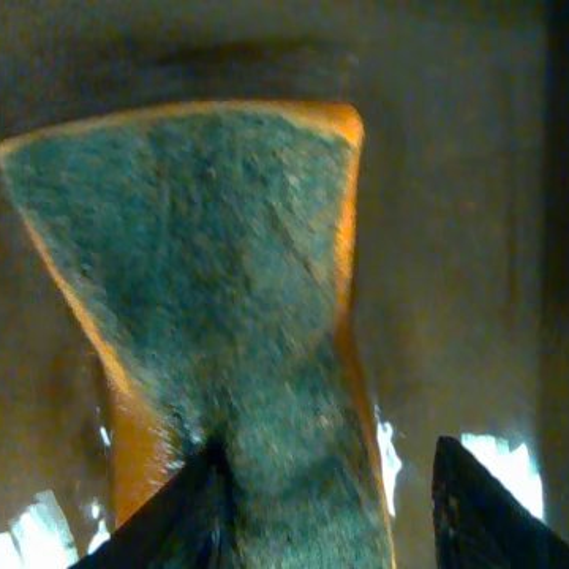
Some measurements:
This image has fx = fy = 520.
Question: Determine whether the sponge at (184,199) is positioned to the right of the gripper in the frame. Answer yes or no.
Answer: No

